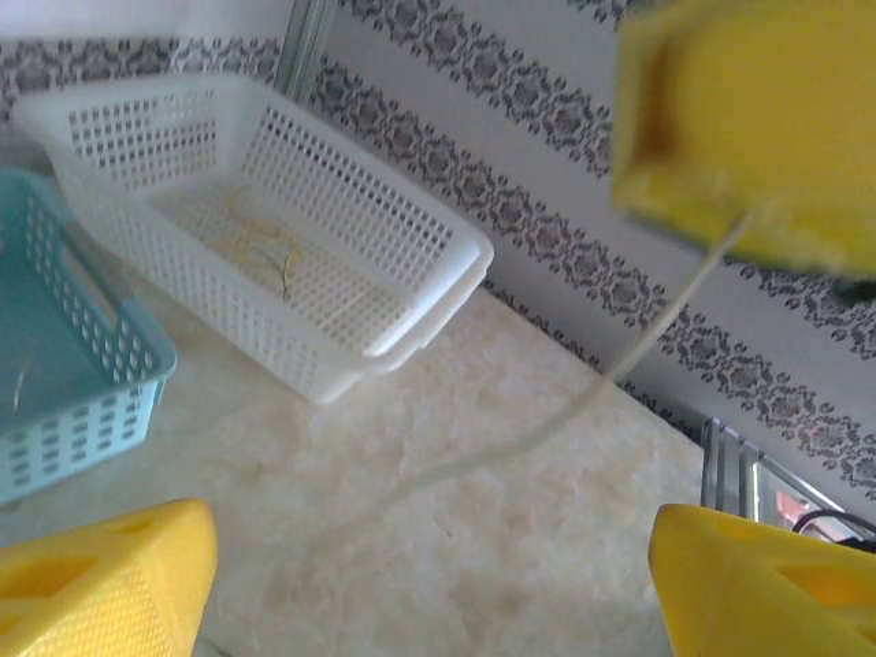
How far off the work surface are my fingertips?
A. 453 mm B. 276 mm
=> B
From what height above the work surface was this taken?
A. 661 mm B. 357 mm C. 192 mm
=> B
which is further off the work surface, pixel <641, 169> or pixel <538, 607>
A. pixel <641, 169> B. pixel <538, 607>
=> A
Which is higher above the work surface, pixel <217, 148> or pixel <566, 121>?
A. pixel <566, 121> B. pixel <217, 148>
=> A
